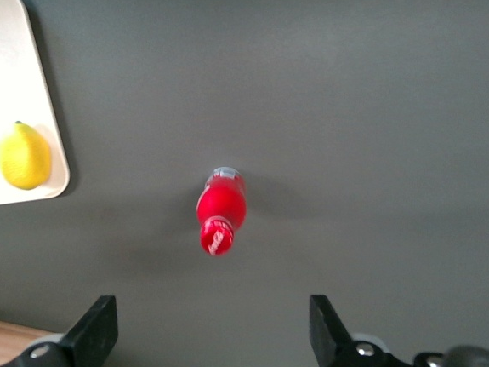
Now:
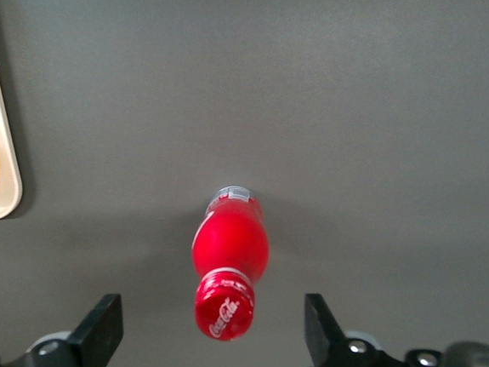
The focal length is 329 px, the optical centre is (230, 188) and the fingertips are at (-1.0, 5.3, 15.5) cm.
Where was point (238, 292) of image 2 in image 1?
[224, 228]
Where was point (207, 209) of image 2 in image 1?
[205, 184]
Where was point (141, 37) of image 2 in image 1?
[152, 59]
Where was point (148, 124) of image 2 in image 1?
[160, 124]
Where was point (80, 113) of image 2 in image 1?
[109, 118]
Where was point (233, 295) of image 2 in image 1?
[220, 229]
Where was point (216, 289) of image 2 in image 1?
[211, 230]
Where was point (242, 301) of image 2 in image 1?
[226, 234]
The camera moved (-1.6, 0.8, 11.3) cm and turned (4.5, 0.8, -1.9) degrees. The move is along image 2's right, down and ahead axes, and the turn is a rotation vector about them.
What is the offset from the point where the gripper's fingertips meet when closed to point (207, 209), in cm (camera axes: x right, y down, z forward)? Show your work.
In image 1: (205, 184)
Lens distortion: small
Corrected for the turn = (205, 184) rotated by (-4.5, -0.8, 1.9) degrees = (200, 209)
Parallax in x = 200 - 207 = -7 px, too small to triangulate
Estimated depth: about 31.4 cm
Right of the camera = (x - centre x) * depth / focal length = (207 - 230) * 31.4 / 329 = -2.2 cm
Down from the camera = (y - centre y) * depth / focal length = (209 - 188) * 31.4 / 329 = 2.0 cm
Offset = (right, down, depth) - fingertips = (-2.2, 2.0, 31.4) - (-1.0, 5.3, 15.5) = (-1.2, -3.3, 15.9) cm
Between the fingers? no
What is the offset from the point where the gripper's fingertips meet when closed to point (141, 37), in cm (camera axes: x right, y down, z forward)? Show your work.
In image 1: (152, 59)
Lens distortion: small
Corrected for the turn = (152, 59) rotated by (-4.5, -0.8, 1.9) degrees = (153, 85)
Parallax in y = 85 - 37 = 48 px
Pixels from centre = 85 - 188 = -103 px
Depth = (focal length * move down - pixels from centre * move ahead) / parallax = (329 * 0.8 - (-103) * 11.3) / 48 = (263.2 - (-1163.9)) / 48 = 1427.1 / 48 = 29.7 cm
Right of the camera: about -8.0 cm
Down from the camera: about -13.8 cm
Offset = (right, down, depth) - fingertips = (-8.0, -13.8, 29.7) - (-1.0, 5.3, 15.5) = (-7.0, -19.1, 14.2) cm
Between the fingers? no
